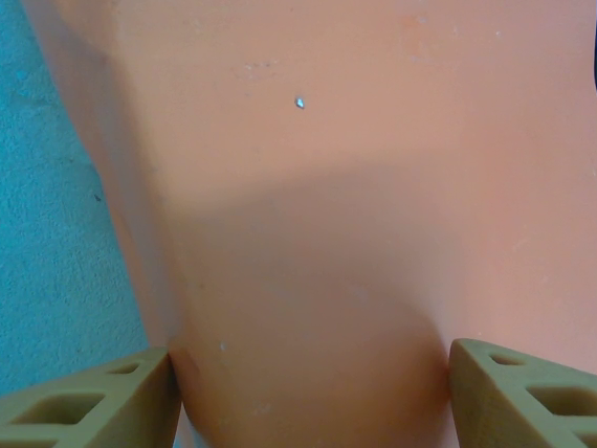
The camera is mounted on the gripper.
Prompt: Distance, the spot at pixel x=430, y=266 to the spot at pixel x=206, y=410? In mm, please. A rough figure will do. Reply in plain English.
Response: distance from the spot at pixel x=430, y=266 to the spot at pixel x=206, y=410 is roughly 60 mm

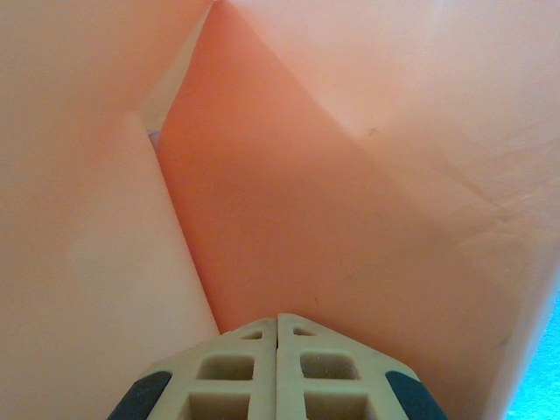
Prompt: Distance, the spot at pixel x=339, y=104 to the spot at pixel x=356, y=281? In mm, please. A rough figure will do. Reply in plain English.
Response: distance from the spot at pixel x=339, y=104 to the spot at pixel x=356, y=281 is roughly 41 mm

